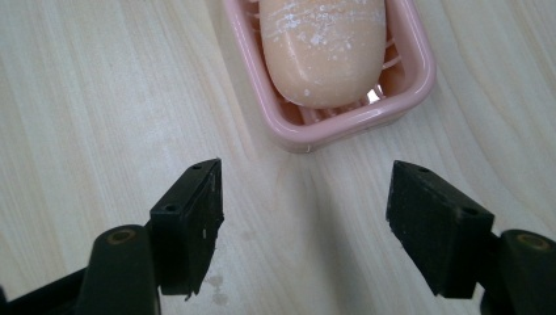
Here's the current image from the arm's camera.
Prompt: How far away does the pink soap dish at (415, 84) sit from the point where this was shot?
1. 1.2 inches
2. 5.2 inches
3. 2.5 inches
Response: 2

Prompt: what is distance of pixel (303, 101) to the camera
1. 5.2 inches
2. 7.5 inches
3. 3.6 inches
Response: 1

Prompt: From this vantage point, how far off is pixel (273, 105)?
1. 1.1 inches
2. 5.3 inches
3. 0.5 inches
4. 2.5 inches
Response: 2

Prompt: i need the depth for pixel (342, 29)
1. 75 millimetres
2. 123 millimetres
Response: 2

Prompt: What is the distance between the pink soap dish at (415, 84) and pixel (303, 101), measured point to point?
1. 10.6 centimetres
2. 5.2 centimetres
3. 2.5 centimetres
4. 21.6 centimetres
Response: 2

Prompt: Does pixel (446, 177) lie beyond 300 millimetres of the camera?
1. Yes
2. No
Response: 2

